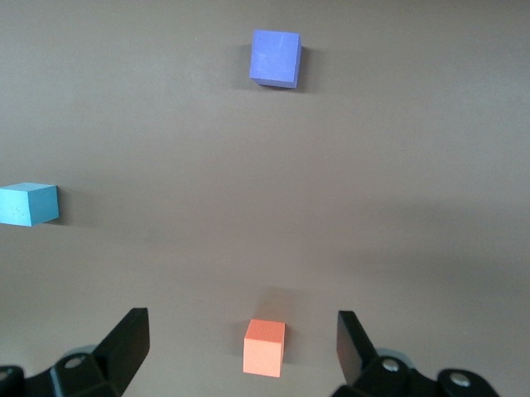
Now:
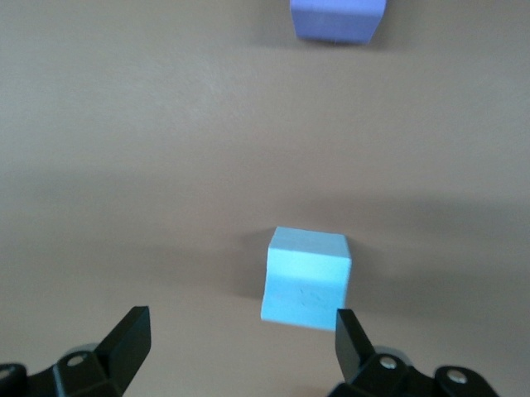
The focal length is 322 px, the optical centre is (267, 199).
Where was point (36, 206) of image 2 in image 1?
[108, 178]
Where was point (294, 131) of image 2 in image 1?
[257, 135]
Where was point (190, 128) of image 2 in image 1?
[200, 133]
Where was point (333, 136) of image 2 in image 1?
[278, 138]
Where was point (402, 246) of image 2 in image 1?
[318, 199]
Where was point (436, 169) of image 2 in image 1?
[334, 156]
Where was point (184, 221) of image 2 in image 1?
[196, 186]
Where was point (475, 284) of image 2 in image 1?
[358, 220]
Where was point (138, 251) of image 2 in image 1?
[169, 204]
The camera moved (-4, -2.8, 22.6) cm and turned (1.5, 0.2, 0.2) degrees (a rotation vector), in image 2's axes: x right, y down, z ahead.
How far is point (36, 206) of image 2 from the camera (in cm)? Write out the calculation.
In image 1: (108, 178)
Lens distortion: small
Without the rotation = (108, 178) rotated by (-1.5, -0.2, -0.2) degrees = (107, 187)
Disparity in x = 107 − 36 = 71 px
Pixels from centre = 107 − 267 = -160 px
Depth = (focal length × move right − pixels from centre × move ahead) ÷ disparity = (322 × (-4) − (-160) × 22.6) ÷ 71 = (-1288 − (-3616)) ÷ 71 = 2328 ÷ 71 = 32.8 cm
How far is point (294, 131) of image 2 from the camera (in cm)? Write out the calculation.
In image 1: (257, 135)
Lens distortion: small
Without the rotation = (257, 135) rotated by (-1.5, -0.2, -0.2) degrees = (256, 144)
Disparity in x = 256 − 294 = -38 px
Pixels from centre = 256 − 267 = -11 px
Depth = (focal length × move right − pixels from centre × move ahead) ÷ disparity = (322 × (-4) − (-11) × 22.6) ÷ (-38) = (-1288 − (-248.6)) ÷ (-38) = -1039.4 ÷ (-38) = 27.4 cm
